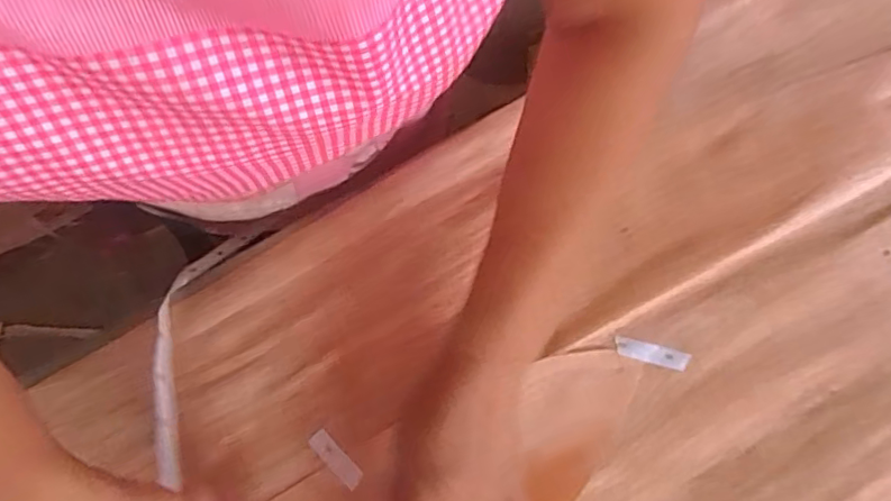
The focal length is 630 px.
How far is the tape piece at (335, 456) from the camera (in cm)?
42.2
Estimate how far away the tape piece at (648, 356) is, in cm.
43.7
